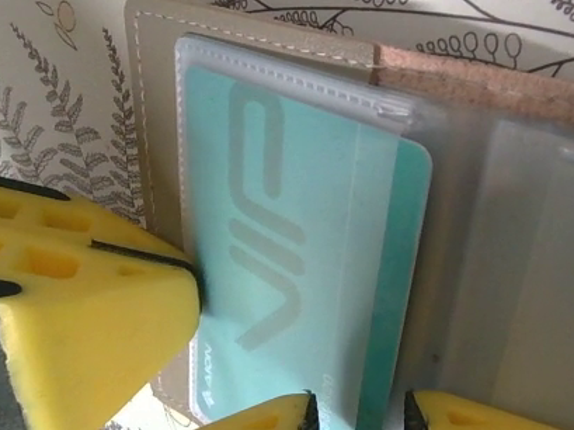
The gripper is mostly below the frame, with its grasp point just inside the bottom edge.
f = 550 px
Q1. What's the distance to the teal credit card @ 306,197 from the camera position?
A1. 9.0 cm

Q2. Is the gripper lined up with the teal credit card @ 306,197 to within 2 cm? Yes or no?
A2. no

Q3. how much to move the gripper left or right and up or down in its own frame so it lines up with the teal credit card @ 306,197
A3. left 0.9 cm / up 3.5 cm

